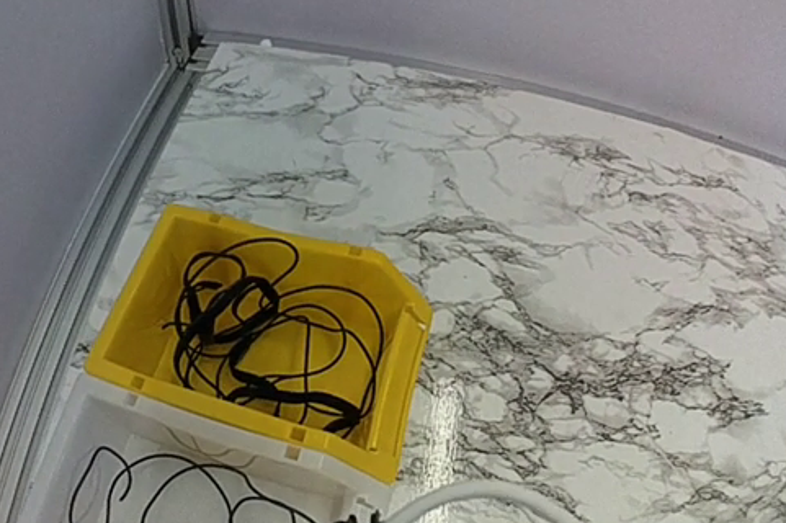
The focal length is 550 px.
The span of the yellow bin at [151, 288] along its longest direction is 7.1 in.
